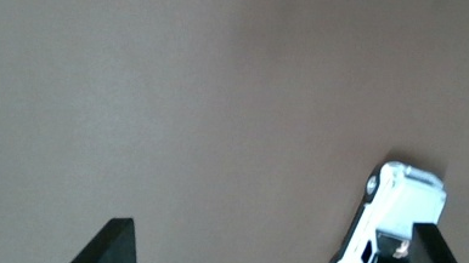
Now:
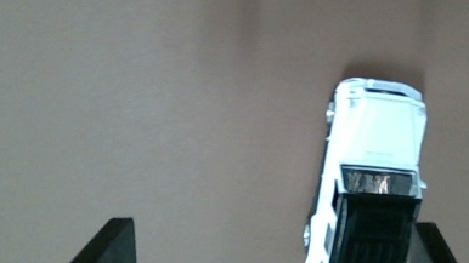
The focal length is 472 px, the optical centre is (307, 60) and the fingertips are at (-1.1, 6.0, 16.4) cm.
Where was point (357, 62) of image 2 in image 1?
[398, 150]
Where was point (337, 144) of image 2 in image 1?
[374, 212]
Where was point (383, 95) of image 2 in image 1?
[417, 183]
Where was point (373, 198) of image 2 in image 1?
[398, 261]
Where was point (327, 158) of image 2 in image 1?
[361, 219]
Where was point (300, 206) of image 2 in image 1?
[327, 250]
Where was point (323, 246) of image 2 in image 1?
out of view
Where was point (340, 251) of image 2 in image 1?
out of view
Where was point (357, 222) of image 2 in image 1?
out of view
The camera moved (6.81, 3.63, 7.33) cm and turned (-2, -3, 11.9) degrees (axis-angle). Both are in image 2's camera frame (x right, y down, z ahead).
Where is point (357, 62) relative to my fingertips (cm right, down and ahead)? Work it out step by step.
Match in image 1: (398, 150)
Lens distortion: small
With the camera's turn undone = (398, 150) rotated by (2, 3, -11.9) degrees = (438, 111)
Disparity in x = 438 - 357 = 81 px
Pixels from centre = 438 - 307 = 131 px
Depth = (focal length * move right - pixels from centre * move ahead) / disparity = (472 * 6.81 - 131 * 7.33) / 81 = (3214.32 - 960.23) / 81 = 2254.09 / 81 = 27.8 cm
Right of the camera = (x - centre x) * depth / focal length = (357 - 307) * 27.8 / 472 = 2.9 cm
Down from the camera = (y - centre y) * depth / focal length = (62 - 60) * 27.8 / 472 = 0.1 cm
From the fingertips = (right, down, depth) - fingertips = (2.9, 0.1, 27.8) - (-1.1, 6.0, 16.4) = (4.0, -5.9, 11.4) cm
Between the fingers? no
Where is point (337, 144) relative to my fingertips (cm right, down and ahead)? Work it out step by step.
Match in image 1: (374, 212)
Lens distortion: small
With the camera's turn undone = (374, 212) rotated by (2, 3, -11.9) degrees = (427, 176)
Disparity in x = 427 - 337 = 90 px
Pixels from centre = 427 - 307 = 120 px
Depth = (focal length * move right - pixels from centre * move ahead) / disparity = (472 * 6.81 - 120 * 7.33) / 90 = (3214.32 - 879.6) / 90 = 2334.72 / 90 = 25.9 cm
Right of the camera = (x - centre x) * depth / focal length = (337 - 307) * 25.9 / 472 = 1.6 cm
Down from the camera = (y - centre y) * depth / focal length = (144 - 60) * 25.9 / 472 = 4.6 cm
From the fingertips = (right, down, depth) - fingertips = (1.6, 4.6, 25.9) - (-1.1, 6.0, 16.4) = (2.7, -1.4, 9.5) cm
Between the fingers? no
